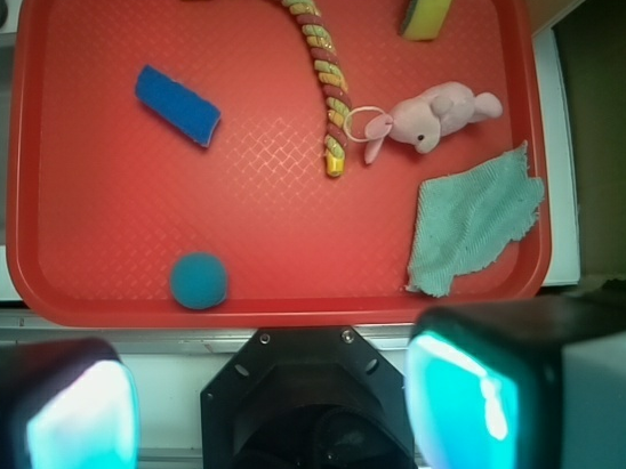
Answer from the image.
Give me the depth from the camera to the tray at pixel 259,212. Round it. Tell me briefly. Around 0.28 m.
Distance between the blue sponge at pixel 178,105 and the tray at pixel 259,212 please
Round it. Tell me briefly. 0.10 m
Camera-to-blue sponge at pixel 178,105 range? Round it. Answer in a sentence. The camera is 0.26 m from the blue sponge at pixel 178,105.
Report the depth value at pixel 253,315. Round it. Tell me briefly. The depth is 0.26 m.
